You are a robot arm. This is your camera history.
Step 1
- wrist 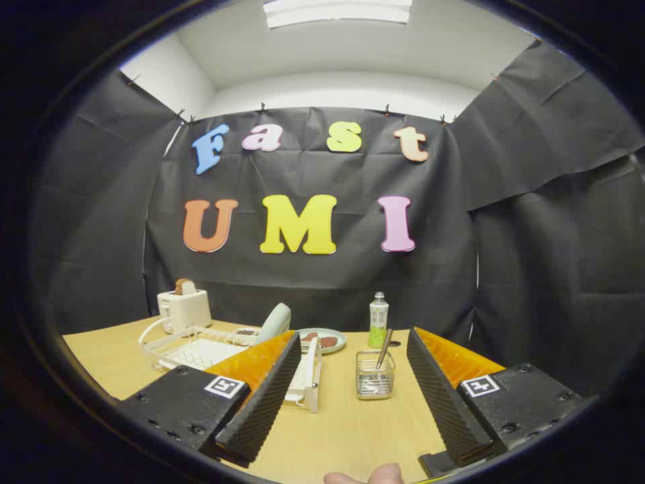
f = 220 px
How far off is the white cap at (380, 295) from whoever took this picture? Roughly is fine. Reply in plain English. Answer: Somewhere near 64 cm.
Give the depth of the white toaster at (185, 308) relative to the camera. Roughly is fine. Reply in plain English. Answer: Maybe 59 cm.
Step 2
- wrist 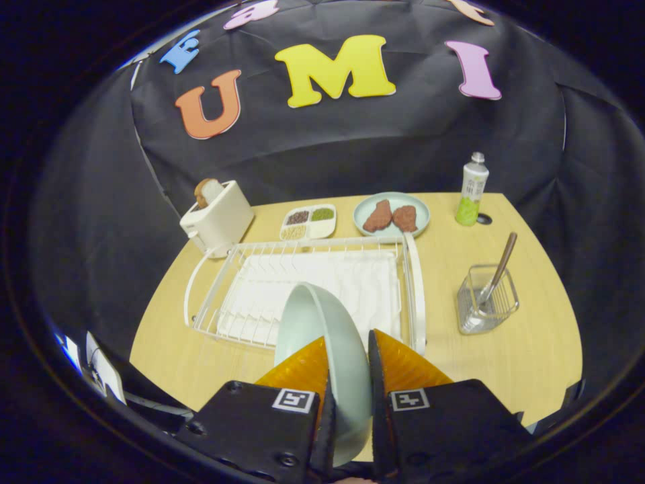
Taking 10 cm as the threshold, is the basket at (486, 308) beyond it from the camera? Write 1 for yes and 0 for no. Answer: 1
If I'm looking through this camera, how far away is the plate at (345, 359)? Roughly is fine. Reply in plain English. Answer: 9 cm from the camera.
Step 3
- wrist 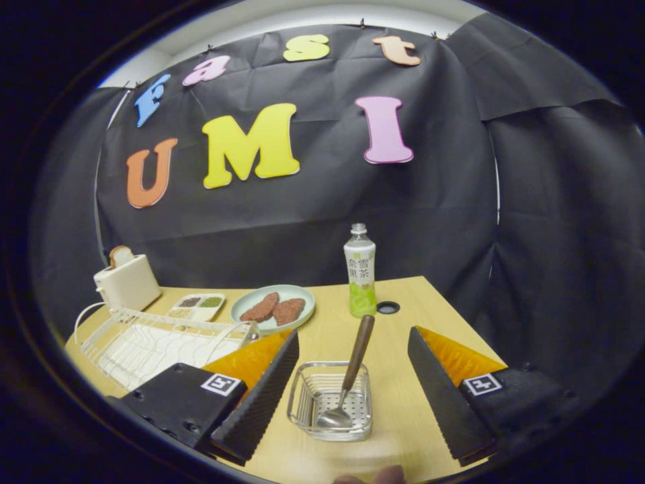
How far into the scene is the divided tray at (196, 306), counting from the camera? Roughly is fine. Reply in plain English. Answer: It's roughly 49 cm from the lens.
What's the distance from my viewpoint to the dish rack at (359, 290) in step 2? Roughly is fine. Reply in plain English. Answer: It's roughly 39 cm from the lens.
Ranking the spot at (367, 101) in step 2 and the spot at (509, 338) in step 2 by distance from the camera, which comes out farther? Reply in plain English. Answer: Farther: the spot at (367, 101) in step 2
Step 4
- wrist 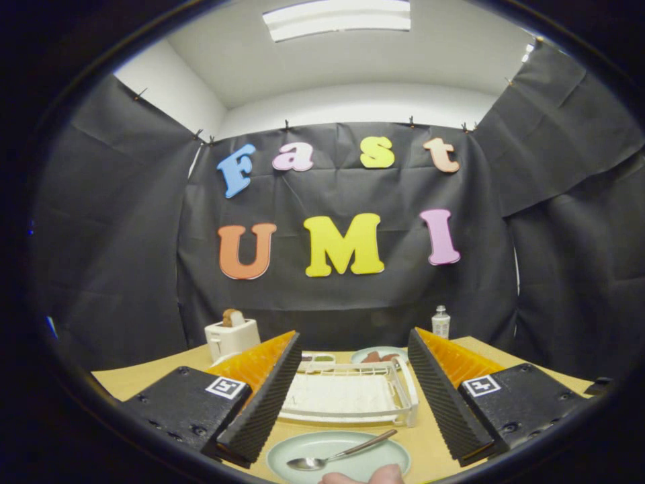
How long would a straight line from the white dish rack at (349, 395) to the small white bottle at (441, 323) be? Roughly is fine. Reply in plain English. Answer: 38 cm or so.
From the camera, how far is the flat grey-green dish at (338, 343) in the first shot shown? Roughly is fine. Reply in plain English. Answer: I'd say 63 cm.
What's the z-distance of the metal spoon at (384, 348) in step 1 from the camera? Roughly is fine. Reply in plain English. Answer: Roughly 38 cm from the viewpoint.
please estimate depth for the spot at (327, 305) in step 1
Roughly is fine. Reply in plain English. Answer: About 93 cm from the camera.
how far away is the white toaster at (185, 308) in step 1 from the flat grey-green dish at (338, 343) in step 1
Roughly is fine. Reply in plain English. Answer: Close to 54 cm.
